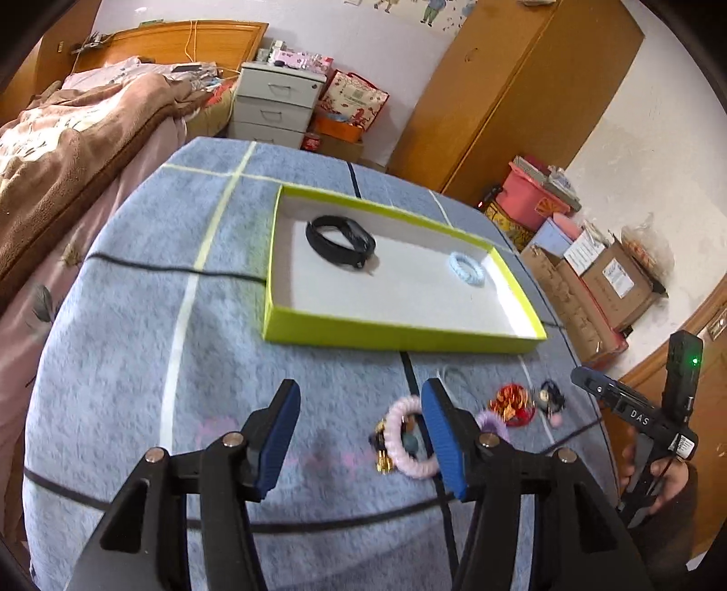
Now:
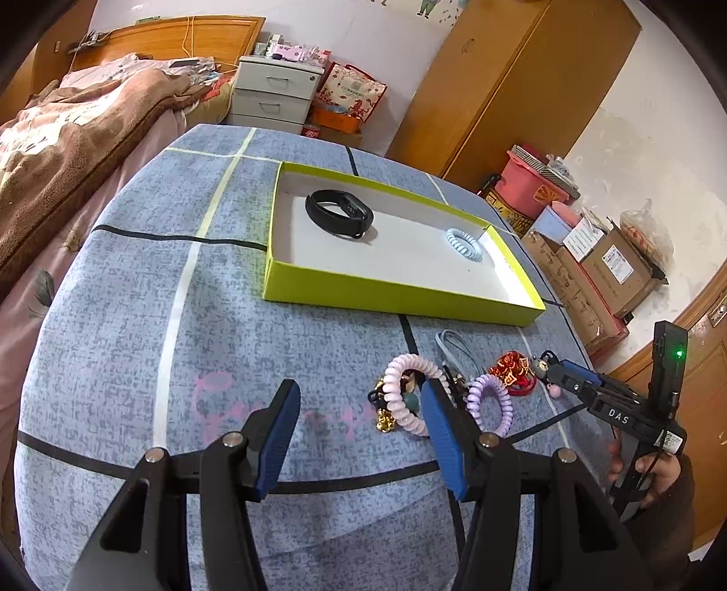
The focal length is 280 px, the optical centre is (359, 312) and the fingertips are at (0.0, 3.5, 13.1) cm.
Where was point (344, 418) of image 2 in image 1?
[345, 462]
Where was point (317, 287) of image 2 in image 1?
[318, 329]
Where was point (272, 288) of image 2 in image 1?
[273, 330]
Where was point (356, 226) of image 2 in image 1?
[357, 256]
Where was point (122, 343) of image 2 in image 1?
[123, 385]
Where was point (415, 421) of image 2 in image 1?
[414, 465]
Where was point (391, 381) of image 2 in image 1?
[392, 427]
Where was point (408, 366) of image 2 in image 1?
[409, 410]
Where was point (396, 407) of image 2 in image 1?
[396, 453]
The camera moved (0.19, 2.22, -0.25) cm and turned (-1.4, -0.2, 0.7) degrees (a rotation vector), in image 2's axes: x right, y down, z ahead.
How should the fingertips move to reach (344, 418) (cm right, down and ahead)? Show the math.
Match in image 1: (345, 462)
Lens distortion: too large to triangulate
Depth by eye: about 14.5 cm
Right of the camera: about -0.8 cm
Down from the camera: about 5.8 cm
Offset = (right, down, depth) - fingertips = (-0.8, 5.8, 14.5) - (0.0, 3.5, 13.1) = (-0.8, 2.3, 1.4) cm
Would the fingertips close on that exact spot? no
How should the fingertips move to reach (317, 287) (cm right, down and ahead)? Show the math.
Match in image 1: (318, 329)
Lens distortion: small
With the camera's turn undone = (318, 329) rotated by (1.4, 0.2, -0.7) degrees = (319, 323)
Disparity in y = 323 - 287 = 36 px
Pixels from centre = 323 - 312 = 11 px
Depth = (focal length * move down - pixels from centre * move ahead) / disparity = (280 * 2.22 - 11 * (-0.25)) / 36 = (621.6 - (-2.75)) / 36 = 624.35 / 36 = 17.3 cm
Right of the camera = (x - centre x) * depth / focal length = (317 - 359) * 17.3 / 280 = -2.6 cm
Down from the camera = (y - centre y) * depth / focal length = (287 - 312) * 17.3 / 280 = -1.5 cm
Offset = (right, down, depth) - fingertips = (-2.6, -1.5, 17.3) - (0.0, 3.5, 13.1) = (-2.6, -5.0, 4.2) cm
Would the fingertips close on that exact spot? no
